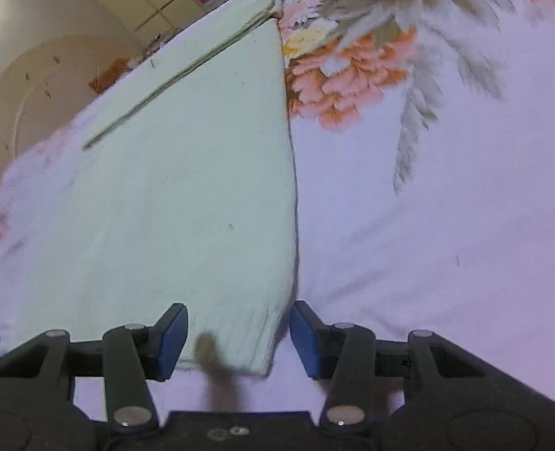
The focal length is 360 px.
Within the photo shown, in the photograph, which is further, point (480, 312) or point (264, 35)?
point (264, 35)

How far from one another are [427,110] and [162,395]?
0.208m

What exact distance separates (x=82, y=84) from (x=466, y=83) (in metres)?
2.270

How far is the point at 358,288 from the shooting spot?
148 mm

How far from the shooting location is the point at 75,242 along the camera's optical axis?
1.107 feet

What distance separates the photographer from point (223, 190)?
236 millimetres

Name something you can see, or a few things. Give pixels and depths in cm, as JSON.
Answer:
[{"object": "garment", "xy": [177, 189], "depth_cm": 27.0}, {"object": "sheet", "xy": [468, 214], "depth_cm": 13.8}, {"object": "curved headboard", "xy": [46, 92], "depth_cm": 161.5}]

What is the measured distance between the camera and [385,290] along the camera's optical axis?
14.1 centimetres

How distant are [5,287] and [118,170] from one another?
0.952 feet

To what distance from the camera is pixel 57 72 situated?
1709 millimetres

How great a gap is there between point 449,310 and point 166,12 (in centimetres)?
304.9

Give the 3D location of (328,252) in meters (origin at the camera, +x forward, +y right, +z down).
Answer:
(0.167, 0.024, 0.012)

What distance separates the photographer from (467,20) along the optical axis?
0.651ft

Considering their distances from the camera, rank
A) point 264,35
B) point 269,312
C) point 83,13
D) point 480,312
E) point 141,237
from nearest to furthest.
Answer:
1. point 480,312
2. point 269,312
3. point 141,237
4. point 264,35
5. point 83,13

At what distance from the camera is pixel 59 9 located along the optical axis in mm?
1863

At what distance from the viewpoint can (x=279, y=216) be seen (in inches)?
7.67

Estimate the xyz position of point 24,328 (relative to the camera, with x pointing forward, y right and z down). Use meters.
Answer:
(0.305, -0.267, 0.110)

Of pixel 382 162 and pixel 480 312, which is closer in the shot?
pixel 480 312
